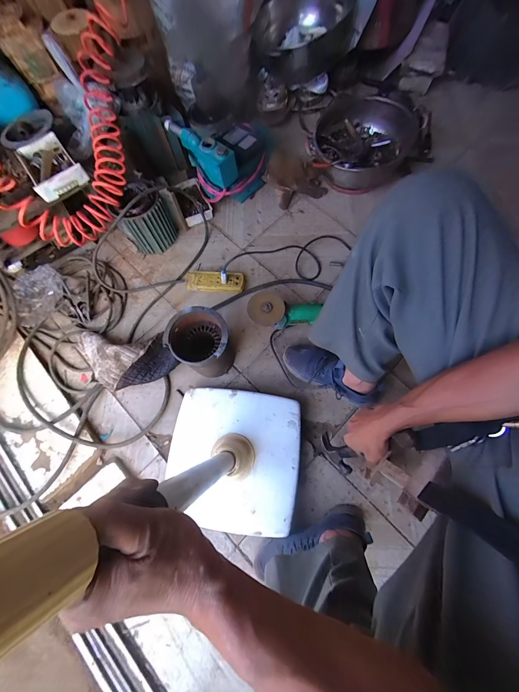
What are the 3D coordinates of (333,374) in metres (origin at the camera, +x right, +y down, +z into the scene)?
(0.183, 0.071, 0.648)

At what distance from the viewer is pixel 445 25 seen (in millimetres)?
1223

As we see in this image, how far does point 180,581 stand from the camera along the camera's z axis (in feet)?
0.601

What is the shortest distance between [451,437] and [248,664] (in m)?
0.378

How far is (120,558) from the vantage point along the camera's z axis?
16.8 centimetres

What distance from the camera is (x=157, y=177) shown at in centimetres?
96.5

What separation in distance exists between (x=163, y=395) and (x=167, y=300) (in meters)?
0.309

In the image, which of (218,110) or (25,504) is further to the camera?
(218,110)

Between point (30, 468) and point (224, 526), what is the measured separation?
54.3 centimetres

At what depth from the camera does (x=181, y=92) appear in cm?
94.7

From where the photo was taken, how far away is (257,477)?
2.036 ft

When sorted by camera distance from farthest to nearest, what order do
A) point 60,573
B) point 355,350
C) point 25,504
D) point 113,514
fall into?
1. point 25,504
2. point 355,350
3. point 113,514
4. point 60,573

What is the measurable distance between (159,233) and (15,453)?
0.747 m

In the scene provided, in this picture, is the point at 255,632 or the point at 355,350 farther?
the point at 355,350

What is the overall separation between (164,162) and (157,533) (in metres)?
1.136

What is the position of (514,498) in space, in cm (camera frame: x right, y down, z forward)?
(28.2, 16.9, 28.7)

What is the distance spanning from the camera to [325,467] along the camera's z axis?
2.227ft

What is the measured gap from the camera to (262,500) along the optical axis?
23.99 inches

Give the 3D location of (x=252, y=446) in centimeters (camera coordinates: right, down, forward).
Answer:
(-1.8, 24.7, 63.9)

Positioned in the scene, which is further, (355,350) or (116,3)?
(116,3)

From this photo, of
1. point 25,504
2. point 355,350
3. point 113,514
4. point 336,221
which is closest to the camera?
point 113,514

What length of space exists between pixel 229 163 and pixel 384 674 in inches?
38.04

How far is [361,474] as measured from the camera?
645mm
